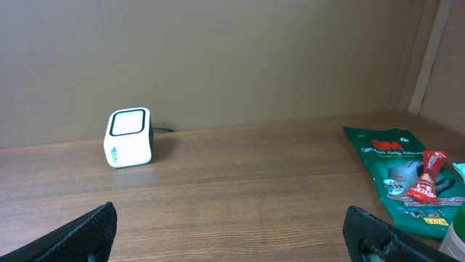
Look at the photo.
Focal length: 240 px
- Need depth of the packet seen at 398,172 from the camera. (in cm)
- 39.8 cm.
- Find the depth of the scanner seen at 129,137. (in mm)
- It's roughly 482 mm from the lens.
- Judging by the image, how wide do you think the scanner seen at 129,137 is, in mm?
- About 95 mm, judging by the image.
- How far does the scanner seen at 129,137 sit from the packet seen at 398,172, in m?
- About 0.503 m, straight-line.
